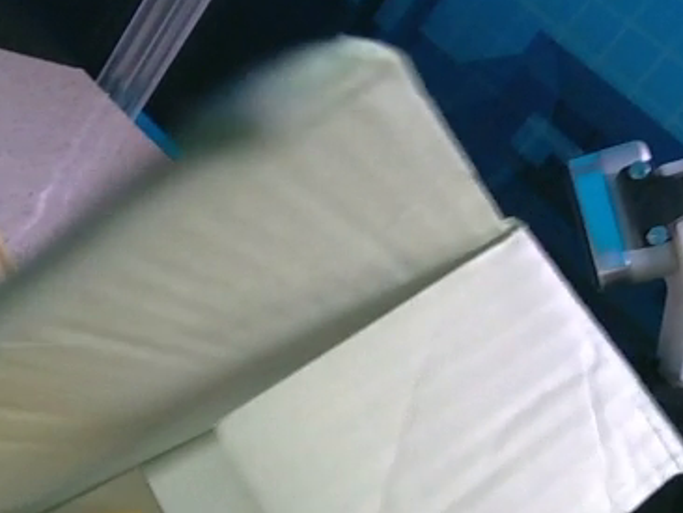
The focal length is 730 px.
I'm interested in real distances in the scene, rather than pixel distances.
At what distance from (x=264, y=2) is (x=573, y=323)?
67.2 cm

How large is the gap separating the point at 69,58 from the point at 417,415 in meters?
0.711

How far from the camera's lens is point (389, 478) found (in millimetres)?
92

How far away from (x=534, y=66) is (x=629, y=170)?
421 mm

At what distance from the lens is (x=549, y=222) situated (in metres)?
0.596

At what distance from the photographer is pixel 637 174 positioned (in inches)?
8.06

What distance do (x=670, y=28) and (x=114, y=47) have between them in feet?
1.703

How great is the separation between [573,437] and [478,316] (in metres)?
0.021

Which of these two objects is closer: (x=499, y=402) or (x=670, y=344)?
(x=499, y=402)

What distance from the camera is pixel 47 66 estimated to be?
68.9cm

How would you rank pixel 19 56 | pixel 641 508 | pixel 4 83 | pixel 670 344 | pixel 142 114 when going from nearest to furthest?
pixel 641 508
pixel 670 344
pixel 4 83
pixel 19 56
pixel 142 114

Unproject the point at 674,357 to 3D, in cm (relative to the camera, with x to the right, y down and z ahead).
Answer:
(9.4, 2.8, 19.8)

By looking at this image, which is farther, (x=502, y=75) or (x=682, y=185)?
(x=502, y=75)

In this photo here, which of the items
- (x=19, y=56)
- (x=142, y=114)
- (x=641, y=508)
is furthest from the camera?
(x=142, y=114)

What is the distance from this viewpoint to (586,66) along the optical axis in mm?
578

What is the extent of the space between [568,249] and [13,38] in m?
0.513

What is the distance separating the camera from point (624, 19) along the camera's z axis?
56.4 cm

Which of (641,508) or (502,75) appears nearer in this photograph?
(641,508)

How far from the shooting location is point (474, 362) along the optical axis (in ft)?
0.305

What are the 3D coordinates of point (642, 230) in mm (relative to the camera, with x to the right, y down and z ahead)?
(86, -7, 203)

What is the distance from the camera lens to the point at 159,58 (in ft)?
2.450

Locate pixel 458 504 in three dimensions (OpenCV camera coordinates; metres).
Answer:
(0.015, 0.032, 0.093)

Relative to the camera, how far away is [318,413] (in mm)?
91
